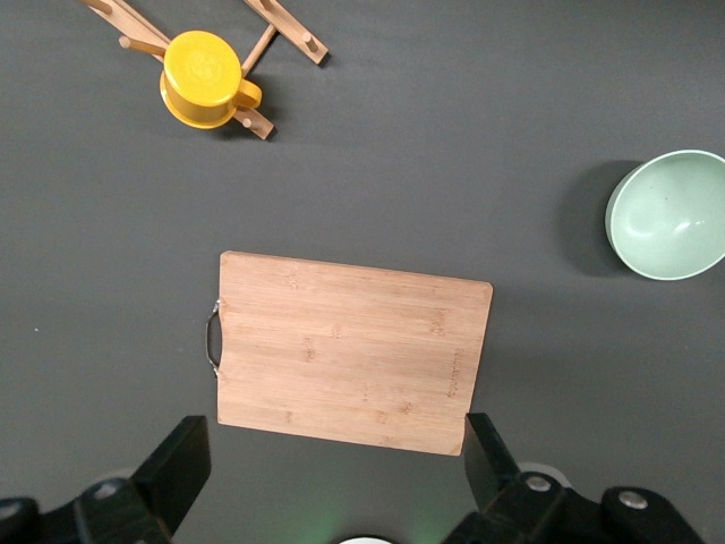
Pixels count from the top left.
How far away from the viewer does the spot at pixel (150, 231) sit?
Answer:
542 mm
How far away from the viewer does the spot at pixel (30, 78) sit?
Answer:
505 mm
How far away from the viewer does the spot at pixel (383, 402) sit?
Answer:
569 mm
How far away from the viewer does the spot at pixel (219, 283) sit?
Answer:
553 mm
